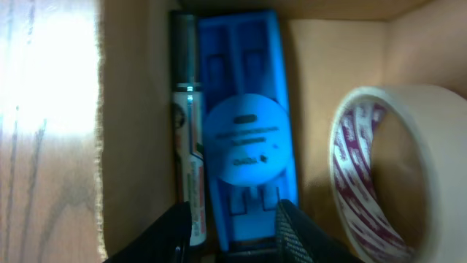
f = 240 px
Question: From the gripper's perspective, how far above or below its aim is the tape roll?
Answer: Up by 0.04 metres.

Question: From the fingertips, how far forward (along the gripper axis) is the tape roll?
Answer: Roughly 0.01 metres.

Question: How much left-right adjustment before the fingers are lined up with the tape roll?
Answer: Right by 0.07 metres.

